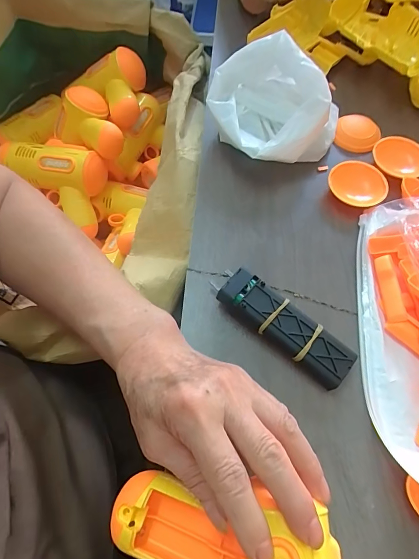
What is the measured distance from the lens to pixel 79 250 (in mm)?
262

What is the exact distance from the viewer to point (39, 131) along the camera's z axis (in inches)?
20.70

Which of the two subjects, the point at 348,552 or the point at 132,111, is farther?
the point at 132,111

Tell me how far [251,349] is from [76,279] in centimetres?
14.2

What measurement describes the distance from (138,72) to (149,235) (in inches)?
11.04

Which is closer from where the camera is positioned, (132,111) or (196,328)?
(196,328)

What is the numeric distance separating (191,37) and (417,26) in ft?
0.940

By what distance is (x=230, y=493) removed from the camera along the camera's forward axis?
160 millimetres

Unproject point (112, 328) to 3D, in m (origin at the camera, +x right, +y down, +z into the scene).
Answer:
(-0.065, 0.033, 0.232)

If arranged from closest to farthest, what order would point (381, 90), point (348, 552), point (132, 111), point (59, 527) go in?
point (348, 552), point (59, 527), point (381, 90), point (132, 111)

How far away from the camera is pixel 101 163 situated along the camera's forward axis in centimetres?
45.8

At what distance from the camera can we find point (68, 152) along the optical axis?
1.461 feet

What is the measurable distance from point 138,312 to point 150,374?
0.174 ft

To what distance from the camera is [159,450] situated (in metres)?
0.191

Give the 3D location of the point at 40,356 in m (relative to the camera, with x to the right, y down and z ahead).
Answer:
(-0.154, 0.071, 0.316)

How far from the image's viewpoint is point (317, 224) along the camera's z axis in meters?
0.324

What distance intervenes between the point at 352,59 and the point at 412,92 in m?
0.094

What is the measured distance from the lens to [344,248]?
31.0 cm

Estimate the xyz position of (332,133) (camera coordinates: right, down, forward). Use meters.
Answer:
(0.130, -0.154, 0.365)

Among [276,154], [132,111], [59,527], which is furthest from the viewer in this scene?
[132,111]

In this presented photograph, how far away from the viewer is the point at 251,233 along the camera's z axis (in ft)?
1.045

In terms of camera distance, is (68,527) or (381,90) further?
(381,90)

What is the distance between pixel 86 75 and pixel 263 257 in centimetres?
41.6
